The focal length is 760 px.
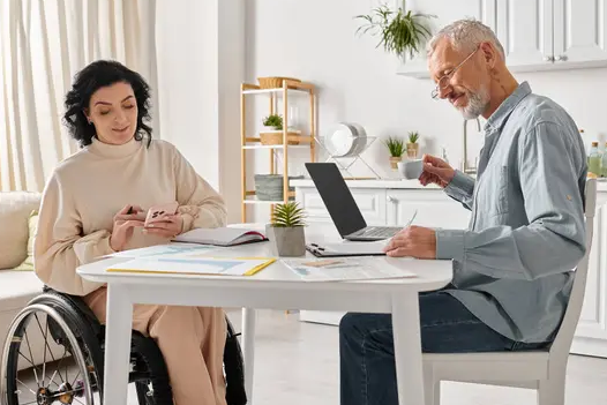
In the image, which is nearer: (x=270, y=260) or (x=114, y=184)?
(x=270, y=260)

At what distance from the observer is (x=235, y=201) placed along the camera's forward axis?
203 inches

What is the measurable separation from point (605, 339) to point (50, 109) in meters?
3.19

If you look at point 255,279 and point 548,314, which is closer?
point 255,279

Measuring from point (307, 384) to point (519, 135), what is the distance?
71.3 inches

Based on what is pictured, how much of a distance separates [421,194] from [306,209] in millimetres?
731

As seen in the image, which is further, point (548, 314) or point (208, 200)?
point (208, 200)

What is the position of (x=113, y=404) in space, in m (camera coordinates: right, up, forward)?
(-0.41, -0.43, 1.63)

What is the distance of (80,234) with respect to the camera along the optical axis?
218 cm

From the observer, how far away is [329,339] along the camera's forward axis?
12.9 feet

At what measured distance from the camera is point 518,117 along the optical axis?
67.4 inches

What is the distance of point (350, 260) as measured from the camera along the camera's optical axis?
160 cm

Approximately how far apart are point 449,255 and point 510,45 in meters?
2.60

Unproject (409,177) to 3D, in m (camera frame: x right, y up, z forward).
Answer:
(0.30, 0.07, 2.19)

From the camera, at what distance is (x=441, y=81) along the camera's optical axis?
1.89m

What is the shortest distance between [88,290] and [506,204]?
1.11 meters

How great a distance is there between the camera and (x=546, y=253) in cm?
151

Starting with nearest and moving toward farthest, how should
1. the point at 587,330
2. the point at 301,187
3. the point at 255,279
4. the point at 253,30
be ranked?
the point at 255,279 → the point at 587,330 → the point at 301,187 → the point at 253,30

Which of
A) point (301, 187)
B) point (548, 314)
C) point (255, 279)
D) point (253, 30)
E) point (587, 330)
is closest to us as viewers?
point (255, 279)

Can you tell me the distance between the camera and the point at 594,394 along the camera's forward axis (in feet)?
9.94

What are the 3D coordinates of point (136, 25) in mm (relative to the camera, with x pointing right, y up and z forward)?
(-1080, 1143, 4916)

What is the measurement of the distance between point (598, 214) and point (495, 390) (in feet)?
3.37

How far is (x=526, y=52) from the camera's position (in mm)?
3842
